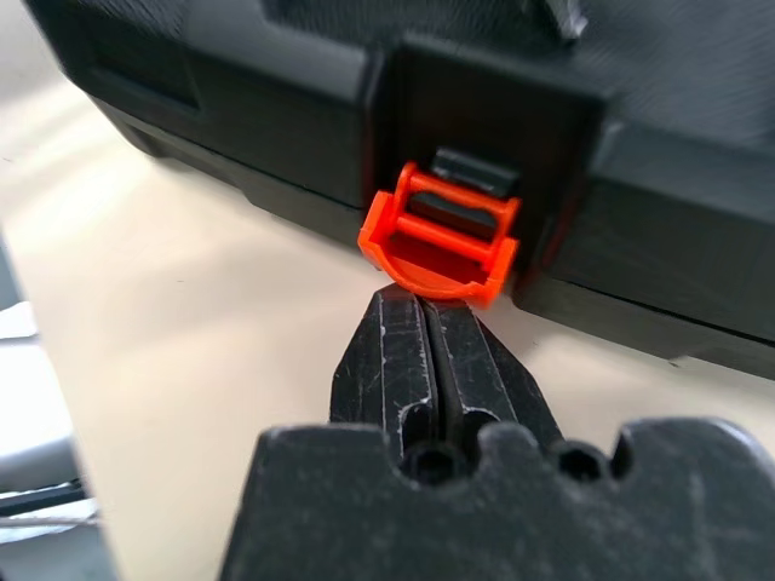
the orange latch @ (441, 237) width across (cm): 3.0
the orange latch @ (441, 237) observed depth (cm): 9.4
